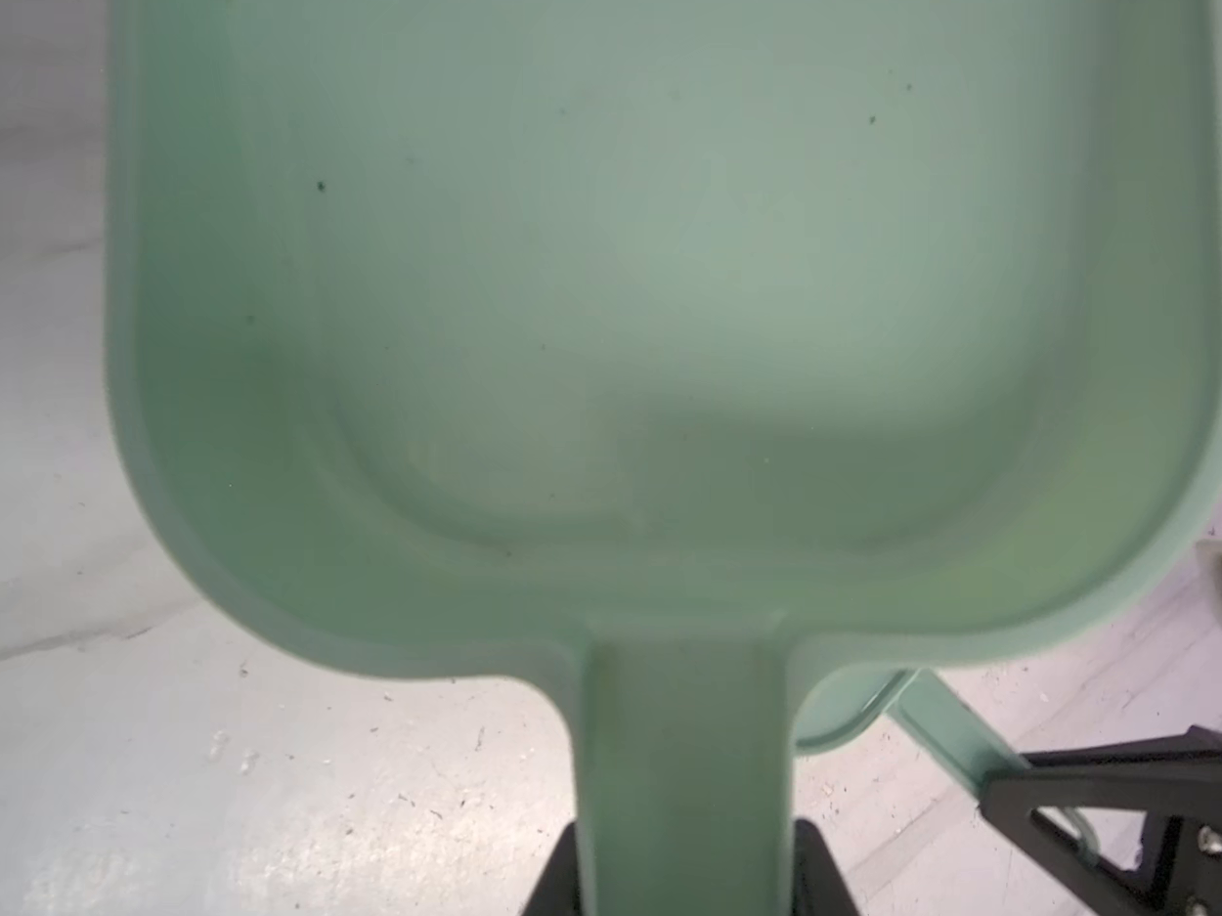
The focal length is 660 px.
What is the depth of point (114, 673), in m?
0.185
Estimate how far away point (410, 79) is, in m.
0.097
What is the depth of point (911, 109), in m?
0.098
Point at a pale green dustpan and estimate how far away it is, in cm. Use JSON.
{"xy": [681, 306], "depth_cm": 10.3}
